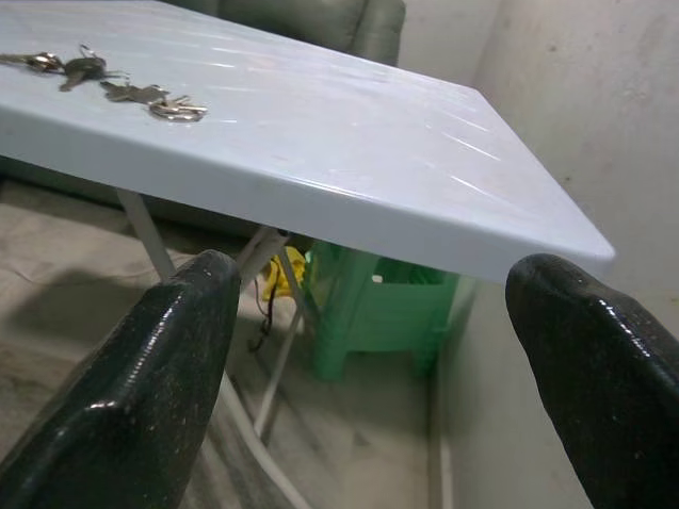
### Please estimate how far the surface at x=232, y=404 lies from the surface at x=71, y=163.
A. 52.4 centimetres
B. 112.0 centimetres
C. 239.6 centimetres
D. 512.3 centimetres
A. 52.4 centimetres

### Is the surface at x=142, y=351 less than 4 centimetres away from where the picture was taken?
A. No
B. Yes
A. No

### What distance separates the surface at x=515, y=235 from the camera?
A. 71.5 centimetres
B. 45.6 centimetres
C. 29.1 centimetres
C. 29.1 centimetres

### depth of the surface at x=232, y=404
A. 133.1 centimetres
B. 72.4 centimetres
B. 72.4 centimetres

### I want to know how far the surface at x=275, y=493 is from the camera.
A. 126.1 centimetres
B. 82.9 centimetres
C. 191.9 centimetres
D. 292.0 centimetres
B. 82.9 centimetres

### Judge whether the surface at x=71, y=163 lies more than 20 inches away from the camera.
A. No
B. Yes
A. No

